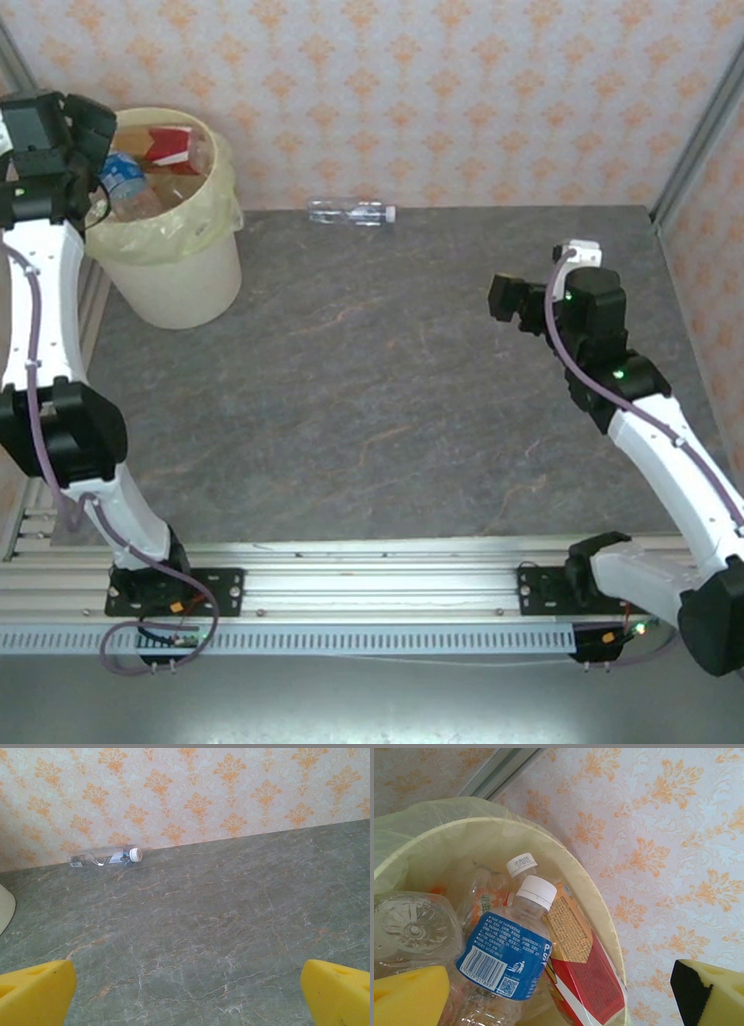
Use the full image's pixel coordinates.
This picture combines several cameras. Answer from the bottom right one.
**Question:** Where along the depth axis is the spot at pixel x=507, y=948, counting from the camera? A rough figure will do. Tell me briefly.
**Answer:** Roughly 156 mm.

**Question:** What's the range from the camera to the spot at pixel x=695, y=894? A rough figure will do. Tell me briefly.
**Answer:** The depth is 301 mm.

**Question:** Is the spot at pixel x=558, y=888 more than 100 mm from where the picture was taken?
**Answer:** yes

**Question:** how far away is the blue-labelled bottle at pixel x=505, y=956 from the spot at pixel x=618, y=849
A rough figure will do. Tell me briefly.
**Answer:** Somewhere around 239 mm.

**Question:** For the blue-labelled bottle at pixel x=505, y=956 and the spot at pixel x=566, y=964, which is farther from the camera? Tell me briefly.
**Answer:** The spot at pixel x=566, y=964, I'd say.

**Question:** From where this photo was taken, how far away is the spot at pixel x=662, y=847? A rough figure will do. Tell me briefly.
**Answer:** Approximately 299 mm.

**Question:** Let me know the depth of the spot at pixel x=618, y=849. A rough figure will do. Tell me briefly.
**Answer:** Close to 330 mm.

